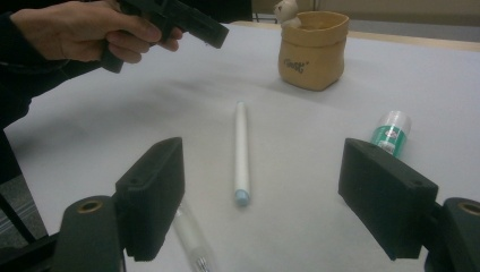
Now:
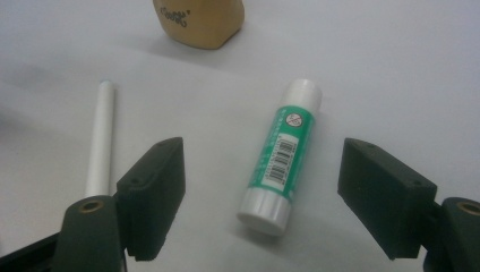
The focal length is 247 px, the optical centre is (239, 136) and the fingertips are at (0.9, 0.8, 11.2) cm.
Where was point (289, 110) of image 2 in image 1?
[387, 128]
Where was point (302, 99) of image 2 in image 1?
[397, 122]
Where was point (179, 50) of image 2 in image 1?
[291, 89]
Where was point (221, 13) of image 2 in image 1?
[330, 65]
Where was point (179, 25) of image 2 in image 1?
[296, 71]
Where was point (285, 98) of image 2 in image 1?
[383, 121]
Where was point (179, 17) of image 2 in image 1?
[298, 66]
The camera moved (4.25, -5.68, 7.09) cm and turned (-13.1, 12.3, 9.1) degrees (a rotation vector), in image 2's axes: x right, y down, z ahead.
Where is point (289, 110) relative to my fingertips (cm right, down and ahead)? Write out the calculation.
Same point in image 1: (387, 128)
Lens distortion: small
With the camera's turn undone = (387, 128) rotated by (13.1, -12.3, -9.1) degrees = (320, 55)
Disparity in y = 55 − 110 = -55 px
Pixels from centre = 55 − 136 = -81 px
Depth = (focal length × move down − pixels from centre × move ahead) / disparity = (247 × (-5.68) − (-81) × 7.09) / (-55) = (-1402.96 − (-574.29)) / (-55) = -828.67 / (-55) = 15.1 cm
Right of the camera = (x − centre x) × depth / focal length = (289 − 239) × 15.1 / 247 = 3.1 cm
Down from the camera = (y − centre y) × depth / focal length = (110 − 136) × 15.1 / 247 = -1.6 cm
From the fingertips = (right, down, depth) − fingertips = (3.1, -1.6, 15.1) − (0.9, 0.8, 11.2) = (2.2, -2.4, 3.9) cm
Would closing now pinch that exact spot? no
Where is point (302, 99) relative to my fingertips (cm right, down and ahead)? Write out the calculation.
Same point in image 1: (397, 122)
Lens distortion: small
With the camera's turn undone = (397, 122) rotated by (13.1, -12.3, -9.1) degrees = (328, 48)
Disparity in y = 48 − 99 = -51 px
Pixels from centre = 48 − 136 = -88 px
Depth = (focal length × move down − pixels from centre × move ahead) / disparity = (247 × (-5.68) − (-88) × 7.09) / (-51) = (-1402.96 − (-623.92)) / (-51) = -779.04 / (-51) = 15.3 cm
Right of the camera = (x − centre x) × depth / focal length = (302 − 239) × 15.3 / 247 = 3.9 cm
Down from the camera = (y − centre y) × depth / focal length = (99 − 136) × 15.3 / 247 = -2.3 cm
From the fingertips = (right, down, depth) − fingertips = (3.9, -2.3, 15.3) − (0.9, 0.8, 11.2) = (3.0, -3.1, 4.1) cm
Would closing now pinch that exact spot? no
